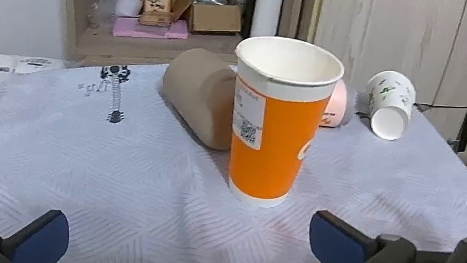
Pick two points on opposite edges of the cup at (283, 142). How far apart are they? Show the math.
True size ~ 14.6 cm
Endpoints: (280, 203), (290, 38)
Size in pixels = sqrt((290 - 280)**2 + (203 - 38)**2) = 165 px
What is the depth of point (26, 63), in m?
0.99
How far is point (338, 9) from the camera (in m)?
0.71
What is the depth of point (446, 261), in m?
0.08
